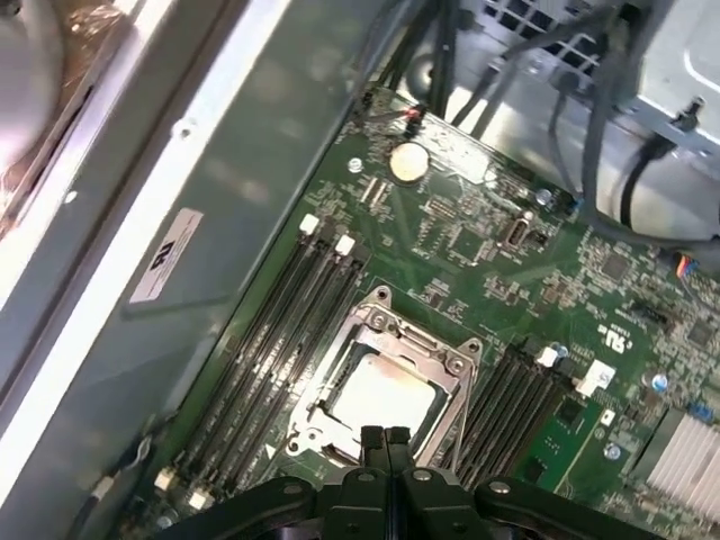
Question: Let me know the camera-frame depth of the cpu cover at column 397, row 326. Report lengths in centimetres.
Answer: 23.1 cm

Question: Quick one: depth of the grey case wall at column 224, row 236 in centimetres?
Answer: 16.3 cm

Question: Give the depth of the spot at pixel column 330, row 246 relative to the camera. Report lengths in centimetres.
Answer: 22.8 cm

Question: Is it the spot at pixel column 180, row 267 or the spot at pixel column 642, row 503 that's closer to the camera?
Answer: the spot at pixel column 180, row 267

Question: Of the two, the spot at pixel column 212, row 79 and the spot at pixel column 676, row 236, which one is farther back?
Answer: the spot at pixel column 676, row 236

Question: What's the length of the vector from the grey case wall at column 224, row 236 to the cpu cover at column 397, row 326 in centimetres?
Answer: 10.6 cm

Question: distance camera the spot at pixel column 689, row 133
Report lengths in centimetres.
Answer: 15.7 cm

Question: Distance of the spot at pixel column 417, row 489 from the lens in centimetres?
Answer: 10.5 cm

